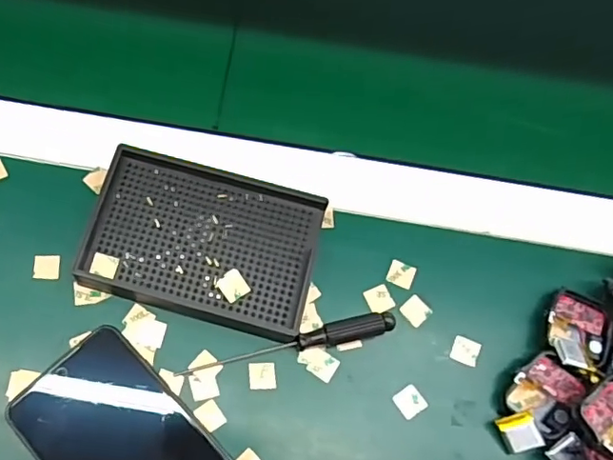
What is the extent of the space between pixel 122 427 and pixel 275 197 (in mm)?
166

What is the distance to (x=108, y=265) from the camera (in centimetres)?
31.1

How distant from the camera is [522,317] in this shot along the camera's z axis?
0.367 meters

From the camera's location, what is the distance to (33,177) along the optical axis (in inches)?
13.36

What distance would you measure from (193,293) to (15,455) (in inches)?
5.34

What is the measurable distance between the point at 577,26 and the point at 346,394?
114.2cm

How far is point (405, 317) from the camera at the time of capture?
1.147 ft

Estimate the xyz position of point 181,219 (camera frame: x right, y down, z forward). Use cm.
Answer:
(-7.9, -0.6, 33.2)

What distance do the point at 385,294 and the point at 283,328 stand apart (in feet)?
0.238

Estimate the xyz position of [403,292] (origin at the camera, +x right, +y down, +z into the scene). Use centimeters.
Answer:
(5.8, 4.1, 35.7)

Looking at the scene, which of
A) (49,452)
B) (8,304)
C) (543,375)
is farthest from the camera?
(543,375)

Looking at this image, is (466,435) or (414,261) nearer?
(466,435)

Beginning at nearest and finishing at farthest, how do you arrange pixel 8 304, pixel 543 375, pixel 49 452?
pixel 49 452
pixel 8 304
pixel 543 375

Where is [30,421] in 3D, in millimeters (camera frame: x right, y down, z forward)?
(-149, 104, 267)

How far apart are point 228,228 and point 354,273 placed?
0.085 m

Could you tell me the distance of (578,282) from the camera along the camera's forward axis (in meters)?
0.378

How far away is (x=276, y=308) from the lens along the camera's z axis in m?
0.322

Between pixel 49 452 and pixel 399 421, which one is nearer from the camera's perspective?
pixel 49 452

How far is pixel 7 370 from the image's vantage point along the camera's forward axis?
0.941ft

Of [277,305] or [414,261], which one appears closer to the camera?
[277,305]

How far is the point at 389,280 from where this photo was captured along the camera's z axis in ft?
1.175

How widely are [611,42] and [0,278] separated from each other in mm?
1246

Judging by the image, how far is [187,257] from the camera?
0.322 meters
